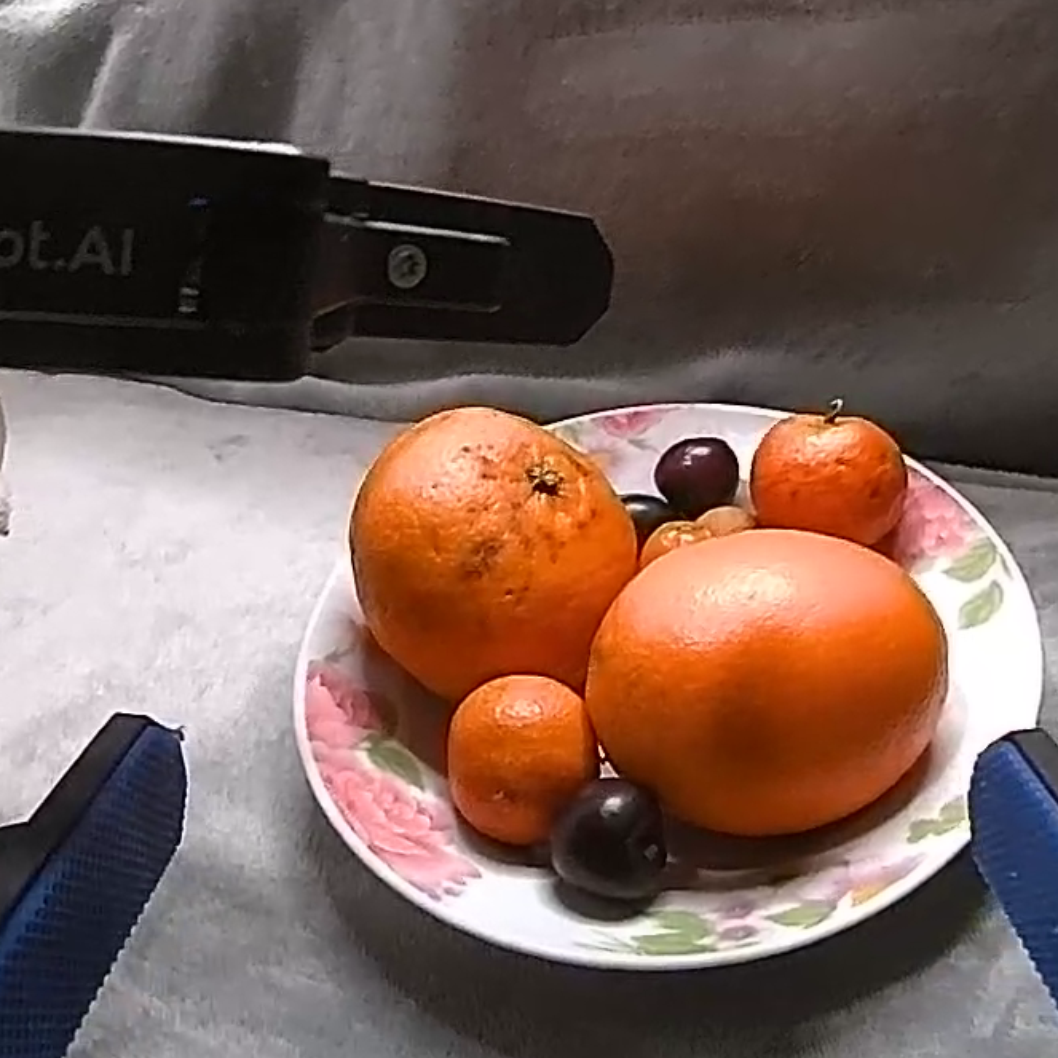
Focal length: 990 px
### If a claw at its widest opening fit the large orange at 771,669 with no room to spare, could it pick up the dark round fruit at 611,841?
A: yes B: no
A

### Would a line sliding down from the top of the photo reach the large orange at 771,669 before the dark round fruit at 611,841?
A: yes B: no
A

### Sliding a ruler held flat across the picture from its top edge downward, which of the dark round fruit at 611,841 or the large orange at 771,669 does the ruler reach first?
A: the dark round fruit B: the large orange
B

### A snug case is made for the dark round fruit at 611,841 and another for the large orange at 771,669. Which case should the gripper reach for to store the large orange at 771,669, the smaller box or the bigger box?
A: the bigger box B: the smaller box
A

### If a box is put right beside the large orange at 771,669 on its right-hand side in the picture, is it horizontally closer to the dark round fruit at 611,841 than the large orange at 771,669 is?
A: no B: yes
A

